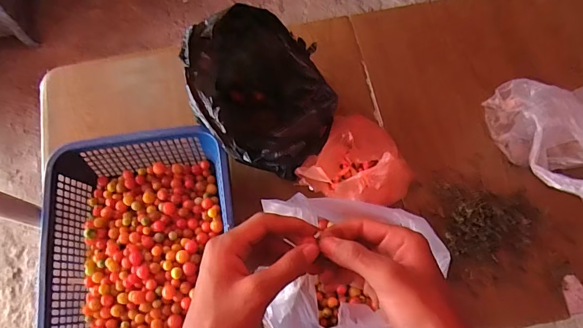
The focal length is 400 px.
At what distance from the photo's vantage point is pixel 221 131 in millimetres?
542

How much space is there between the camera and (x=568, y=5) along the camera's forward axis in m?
0.82

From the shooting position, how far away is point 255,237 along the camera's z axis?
0.986 feet

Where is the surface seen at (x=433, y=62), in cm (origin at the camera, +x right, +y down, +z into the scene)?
(26.8, -19.1, 77.5)

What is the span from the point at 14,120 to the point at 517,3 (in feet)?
5.79

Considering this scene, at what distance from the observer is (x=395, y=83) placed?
753 millimetres

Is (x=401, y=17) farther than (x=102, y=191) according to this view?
Yes

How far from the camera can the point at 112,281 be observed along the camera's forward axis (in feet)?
1.91

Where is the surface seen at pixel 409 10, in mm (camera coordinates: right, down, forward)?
(229, -298, 804)

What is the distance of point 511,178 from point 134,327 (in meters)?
0.65

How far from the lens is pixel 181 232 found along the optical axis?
2.011 feet

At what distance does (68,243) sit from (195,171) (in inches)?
8.83

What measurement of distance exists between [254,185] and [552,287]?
0.50 m

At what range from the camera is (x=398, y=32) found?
792mm

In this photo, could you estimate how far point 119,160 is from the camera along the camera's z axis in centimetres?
64.9

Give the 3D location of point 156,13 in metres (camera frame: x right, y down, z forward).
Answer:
(-0.617, -0.681, 1.803)

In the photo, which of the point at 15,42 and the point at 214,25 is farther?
the point at 15,42

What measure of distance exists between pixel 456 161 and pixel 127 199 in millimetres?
557

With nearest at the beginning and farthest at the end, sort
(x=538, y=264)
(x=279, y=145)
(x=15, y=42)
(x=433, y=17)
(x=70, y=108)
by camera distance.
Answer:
1. (x=279, y=145)
2. (x=538, y=264)
3. (x=70, y=108)
4. (x=433, y=17)
5. (x=15, y=42)

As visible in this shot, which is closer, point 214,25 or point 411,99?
point 214,25

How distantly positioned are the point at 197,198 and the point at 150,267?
13.2cm

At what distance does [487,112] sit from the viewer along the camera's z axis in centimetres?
72.4

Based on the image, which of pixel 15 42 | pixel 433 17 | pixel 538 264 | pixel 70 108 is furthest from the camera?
pixel 15 42
